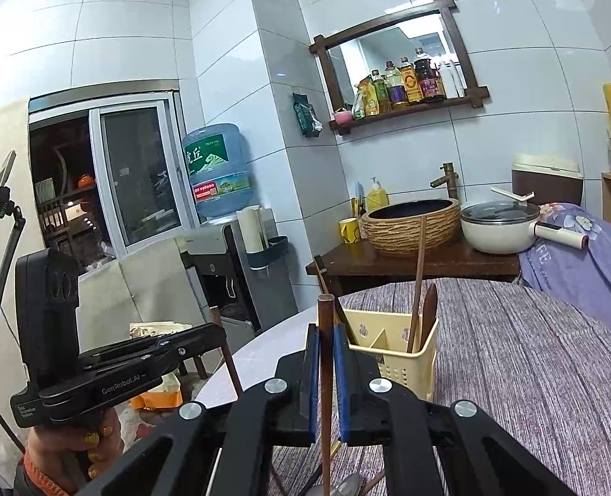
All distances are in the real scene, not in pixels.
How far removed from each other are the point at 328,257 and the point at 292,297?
287 millimetres

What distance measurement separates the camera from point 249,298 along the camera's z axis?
1103 mm

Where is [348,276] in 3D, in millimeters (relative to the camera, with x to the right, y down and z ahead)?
(170, 114, 1094)

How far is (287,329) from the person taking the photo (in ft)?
2.137

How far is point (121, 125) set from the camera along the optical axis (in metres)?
0.996

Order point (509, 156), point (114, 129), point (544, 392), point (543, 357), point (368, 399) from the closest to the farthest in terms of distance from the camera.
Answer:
point (368, 399)
point (544, 392)
point (543, 357)
point (509, 156)
point (114, 129)

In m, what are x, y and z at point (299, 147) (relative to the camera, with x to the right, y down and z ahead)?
(-0.029, -0.430, 1.130)

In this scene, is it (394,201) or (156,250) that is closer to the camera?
(156,250)

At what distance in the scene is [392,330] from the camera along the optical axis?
0.313 meters

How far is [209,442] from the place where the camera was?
0.057 metres

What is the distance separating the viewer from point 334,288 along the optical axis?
43.16 inches

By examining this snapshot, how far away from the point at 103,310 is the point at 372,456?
109.6 centimetres

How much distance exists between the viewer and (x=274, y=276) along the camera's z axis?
121.0 cm

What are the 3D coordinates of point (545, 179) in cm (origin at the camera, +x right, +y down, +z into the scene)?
(79.5, -24.5, 64.9)

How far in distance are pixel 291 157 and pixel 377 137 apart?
44.8cm

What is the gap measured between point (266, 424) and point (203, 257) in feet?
3.841

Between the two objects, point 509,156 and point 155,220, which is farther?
point 155,220

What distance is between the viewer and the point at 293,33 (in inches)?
43.84

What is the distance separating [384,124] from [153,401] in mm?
1379

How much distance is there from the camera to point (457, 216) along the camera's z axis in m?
0.861

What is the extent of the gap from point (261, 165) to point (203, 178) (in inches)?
10.39

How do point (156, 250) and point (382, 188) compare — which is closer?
point (156, 250)

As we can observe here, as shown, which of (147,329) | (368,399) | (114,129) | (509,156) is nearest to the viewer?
(368,399)
